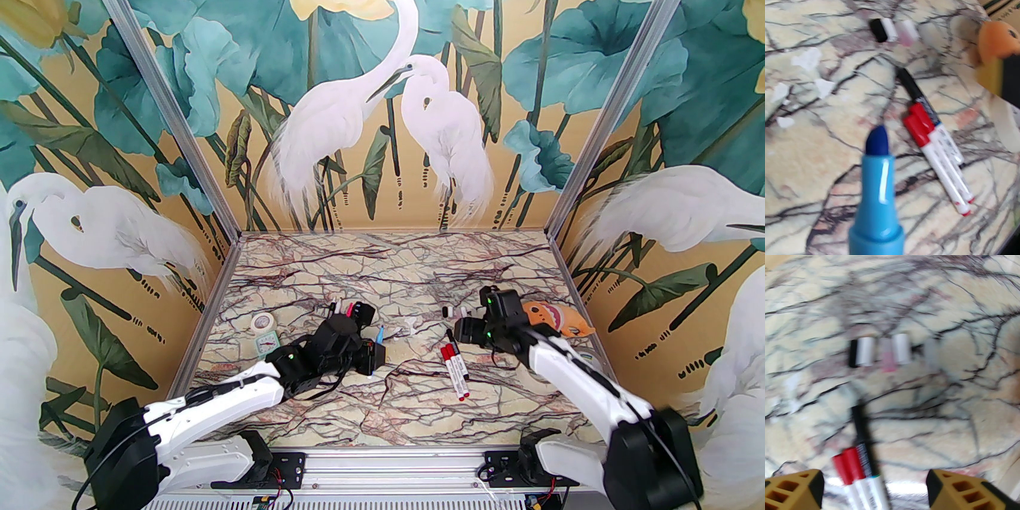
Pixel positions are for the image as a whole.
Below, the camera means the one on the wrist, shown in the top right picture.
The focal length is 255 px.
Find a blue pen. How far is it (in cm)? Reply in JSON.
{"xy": [877, 203], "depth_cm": 5.4}
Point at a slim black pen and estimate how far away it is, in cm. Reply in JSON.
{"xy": [912, 87], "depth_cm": 29.5}
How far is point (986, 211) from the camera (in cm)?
33.6
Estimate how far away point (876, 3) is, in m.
0.319
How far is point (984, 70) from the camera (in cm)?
21.9
